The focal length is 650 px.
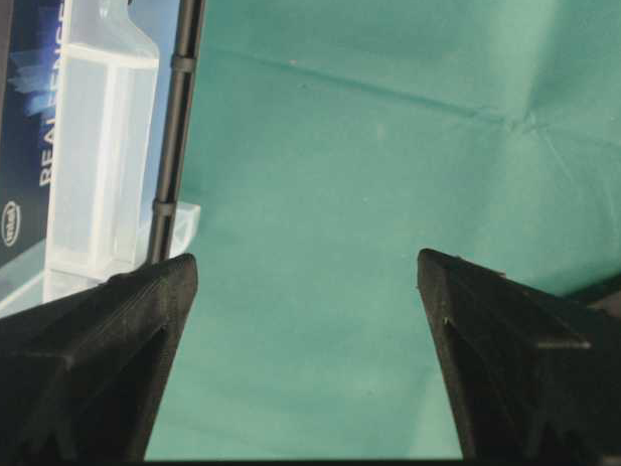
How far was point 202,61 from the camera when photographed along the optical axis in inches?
14.22

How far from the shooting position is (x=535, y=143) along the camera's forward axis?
34.9 centimetres

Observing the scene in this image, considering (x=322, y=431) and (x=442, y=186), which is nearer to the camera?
(x=442, y=186)

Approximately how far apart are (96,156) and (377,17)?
0.640ft

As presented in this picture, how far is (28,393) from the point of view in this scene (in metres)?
0.084

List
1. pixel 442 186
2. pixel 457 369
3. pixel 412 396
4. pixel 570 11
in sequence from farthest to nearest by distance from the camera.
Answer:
pixel 412 396 → pixel 442 186 → pixel 570 11 → pixel 457 369

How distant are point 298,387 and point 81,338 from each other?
327 mm

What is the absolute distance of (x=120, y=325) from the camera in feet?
0.381

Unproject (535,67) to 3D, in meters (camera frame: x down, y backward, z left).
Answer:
(-0.085, -0.338, -0.116)

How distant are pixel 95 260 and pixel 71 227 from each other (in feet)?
0.042

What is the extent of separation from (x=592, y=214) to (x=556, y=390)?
293 mm

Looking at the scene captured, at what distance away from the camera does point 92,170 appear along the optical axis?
201 millimetres

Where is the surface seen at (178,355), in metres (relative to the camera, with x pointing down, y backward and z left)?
(0.079, -0.420, 0.085)

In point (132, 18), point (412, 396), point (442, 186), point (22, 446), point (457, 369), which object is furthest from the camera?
point (412, 396)

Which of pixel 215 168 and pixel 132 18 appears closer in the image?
pixel 132 18

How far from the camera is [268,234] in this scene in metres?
0.387

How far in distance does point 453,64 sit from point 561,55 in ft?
0.176

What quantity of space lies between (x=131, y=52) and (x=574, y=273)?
275 mm

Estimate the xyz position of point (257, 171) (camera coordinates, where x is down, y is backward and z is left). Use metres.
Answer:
(-0.035, -0.376, 0.031)

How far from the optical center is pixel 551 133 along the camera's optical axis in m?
0.346

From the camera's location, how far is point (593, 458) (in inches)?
3.15

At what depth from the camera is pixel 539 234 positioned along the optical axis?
1.193 feet

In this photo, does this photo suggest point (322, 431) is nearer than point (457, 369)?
No
